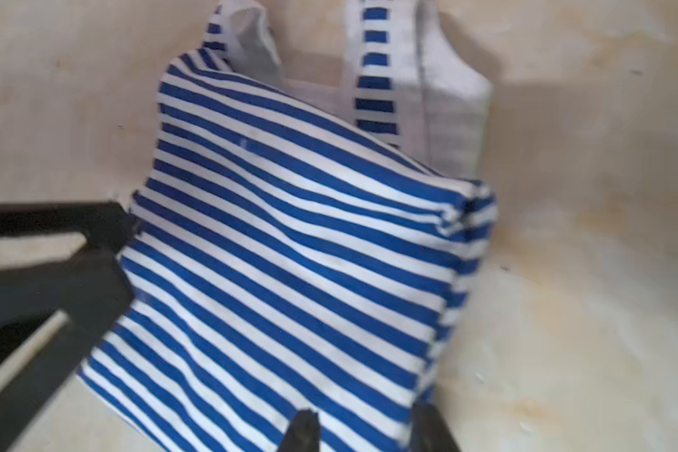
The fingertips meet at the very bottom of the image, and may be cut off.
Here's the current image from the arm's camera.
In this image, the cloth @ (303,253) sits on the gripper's left.
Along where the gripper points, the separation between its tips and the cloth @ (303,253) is 7.9 cm.
